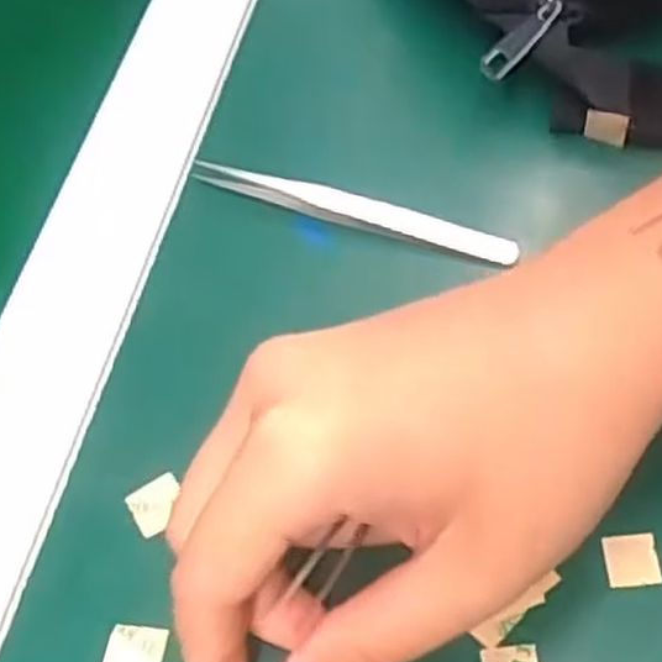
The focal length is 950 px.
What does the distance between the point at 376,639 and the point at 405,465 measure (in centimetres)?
4.6

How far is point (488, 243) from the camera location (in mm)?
326

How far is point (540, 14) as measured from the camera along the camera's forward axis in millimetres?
353

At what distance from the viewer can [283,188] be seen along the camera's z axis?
0.341 m

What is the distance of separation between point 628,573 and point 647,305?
0.292ft

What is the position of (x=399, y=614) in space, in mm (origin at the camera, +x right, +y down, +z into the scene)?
(16, 65, 214)

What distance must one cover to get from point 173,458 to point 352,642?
0.158m

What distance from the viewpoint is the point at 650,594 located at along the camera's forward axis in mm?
258

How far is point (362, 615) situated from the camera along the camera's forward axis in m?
0.219

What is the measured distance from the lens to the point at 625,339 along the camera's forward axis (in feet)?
0.693

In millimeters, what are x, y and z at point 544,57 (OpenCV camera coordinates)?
(80, -102, 356)

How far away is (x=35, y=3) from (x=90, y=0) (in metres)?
0.042

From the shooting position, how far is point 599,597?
260mm

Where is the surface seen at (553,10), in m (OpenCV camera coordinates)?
(0.083, -0.118, 0.352)

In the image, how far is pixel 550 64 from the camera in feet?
1.172

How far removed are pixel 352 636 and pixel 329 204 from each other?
0.541ft

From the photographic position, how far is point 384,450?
0.198 m
